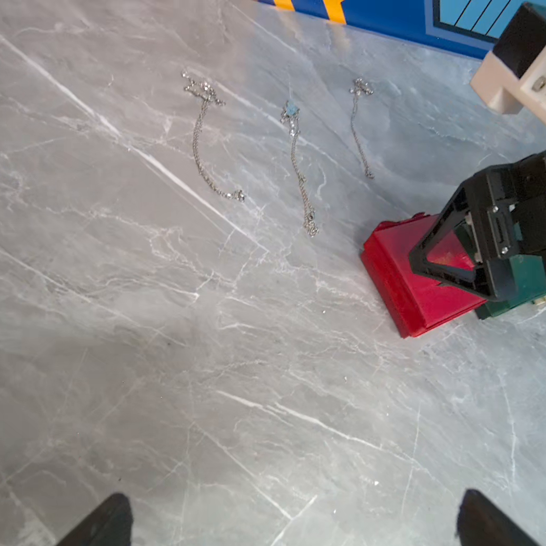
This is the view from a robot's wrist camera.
| L/R offset from the gripper to the red box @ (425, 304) (meters) | 0.10 to the right |
| remaining TCP advance to the red box (meters) | 0.19 |
